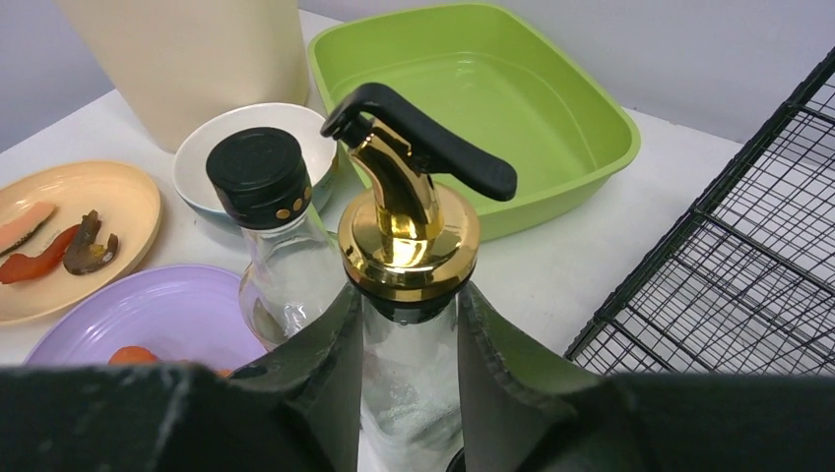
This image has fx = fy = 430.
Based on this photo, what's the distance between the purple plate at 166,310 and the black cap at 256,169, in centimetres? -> Around 30.4 centimetres, point to point.
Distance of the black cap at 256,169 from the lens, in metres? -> Close to 0.134 metres.
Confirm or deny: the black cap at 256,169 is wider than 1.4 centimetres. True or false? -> True.
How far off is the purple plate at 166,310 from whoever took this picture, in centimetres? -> Approximately 37.1 centimetres.
